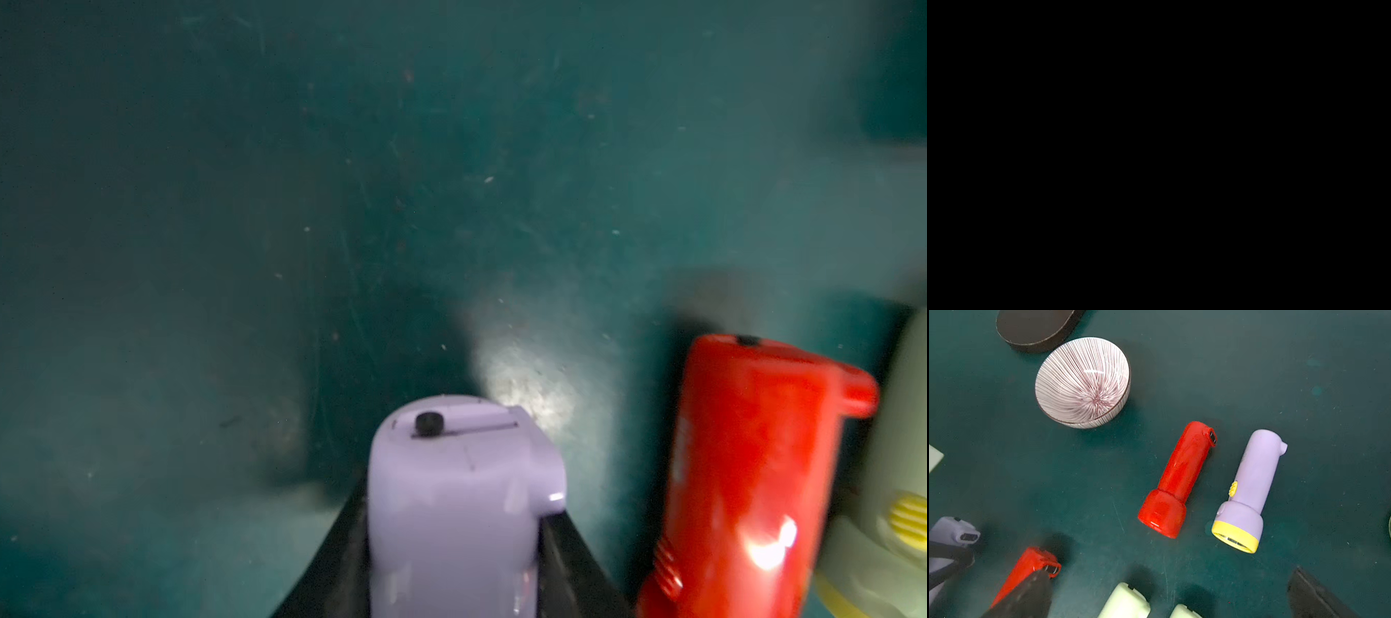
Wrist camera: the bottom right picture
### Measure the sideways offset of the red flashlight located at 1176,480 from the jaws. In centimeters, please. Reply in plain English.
The side-to-side move that centers the gripper on the red flashlight located at 1176,480 is 1.1 cm right.

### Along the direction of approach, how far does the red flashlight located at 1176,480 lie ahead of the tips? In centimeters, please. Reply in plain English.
Measured along the approach axis, the fingertips are short of the red flashlight located at 1176,480 by 15.5 cm.

